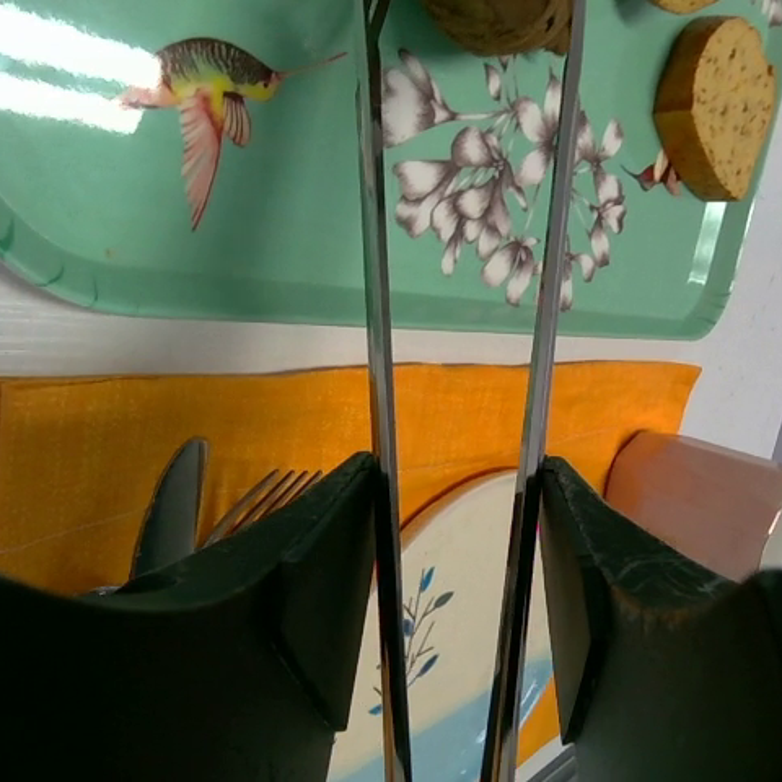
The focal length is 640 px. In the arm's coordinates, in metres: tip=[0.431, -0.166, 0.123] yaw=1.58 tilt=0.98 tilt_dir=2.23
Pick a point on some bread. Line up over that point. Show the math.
Bread: at (716, 93)
Spot straight below the gripper: (238, 381)
Error right in the picture ~ 0.271 m
Error up in the picture ~ 0.103 m
Picture right, in the arm's axes = (cos(yaw), sin(yaw)) = (cos(1.58), sin(1.58)) = (-0.009, 1.000)
Picture up, in the arm's axes = (-sin(yaw), cos(yaw)) = (-1.000, -0.009)
Move = error right * picture right + error up * picture up = 0.271 * (-0.009, 1.000) + 0.103 * (-1.000, -0.009) = (-0.105, 0.270) m
New position = tip + move = (0.431, -0.166) + (-0.105, 0.270) = (0.326, 0.104) m
Distance to move = sqrt((-0.105)**2 + 0.270**2) = 0.290 m
Lined up already (within 0.02 m)? 0.290 >= 0.02, so no
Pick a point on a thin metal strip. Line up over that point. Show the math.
Thin metal strip: at (517, 577)
Spot straight below the gripper: (238, 381)
Error right in the picture ~ -0.009 m (measured in the arm's xy plane; from this camera angle, the point appears right of the landing spot)
Error up in the picture ~ -0.013 m
Picture right, in the arm's axes = (cos(yaw), sin(yaw)) = (cos(1.58), sin(1.58)) = (-0.009, 1.000)
Picture up, in the arm's axes = (-sin(yaw), cos(yaw)) = (-1.000, -0.009)
Move = error right * picture right + error up * picture up = -0.009 * (-0.009, 1.000) + (-0.013) * (-1.000, -0.009) = (0.013, -0.009) m
New position = tip + move = (0.431, -0.166) + (0.013, -0.009) = (0.444, -0.175) m
Distance to move = sqrt(0.013**2 + (-0.009)**2) = 0.016 m
Lined up already (within 0.02 m)? 0.016 < 0.02, so yes
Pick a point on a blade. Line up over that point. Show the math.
Blade: at (165, 538)
Spot straight below the gripper: (238, 381)
Error right in the picture ~ -0.031 m
Error up in the picture ~ -0.046 m
Picture right, in the arm's axes = (cos(yaw), sin(yaw)) = (cos(1.58), sin(1.58)) = (-0.009, 1.000)
Picture up, in the arm's axes = (-sin(yaw), cos(yaw)) = (-1.000, -0.009)
Move = error right * picture right + error up * picture up = -0.031 * (-0.009, 1.000) + (-0.046) * (-1.000, -0.009) = (0.046, -0.031) m
New position = tip + move = (0.431, -0.166) + (0.046, -0.031) = (0.477, -0.197) m
Distance to move = sqrt(0.046**2 + (-0.031)**2) = 0.055 m
Lined up already (within 0.02 m)? 0.055 >= 0.02, so no
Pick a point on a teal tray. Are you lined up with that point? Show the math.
Teal tray: at (82, 210)
Spot straight below the gripper: (238, 381)
Error right in the picture ~ -0.036 m
Error up in the picture ~ 0.056 m
Picture right, in the arm's axes = (cos(yaw), sin(yaw)) = (cos(1.58), sin(1.58)) = (-0.009, 1.000)
Picture up, in the arm's axes = (-sin(yaw), cos(yaw)) = (-1.000, -0.009)
Move = error right * picture right + error up * picture up = -0.036 * (-0.009, 1.000) + 0.056 * (-1.000, -0.009) = (-0.056, -0.037) m
New position = tip + move = (0.431, -0.166) + (-0.056, -0.037) = (0.375, -0.203) m
Distance to move = sqrt((-0.056)**2 + (-0.037)**2) = 0.067 m
Lined up (within 0.02 m)? 0.067 >= 0.02, so no
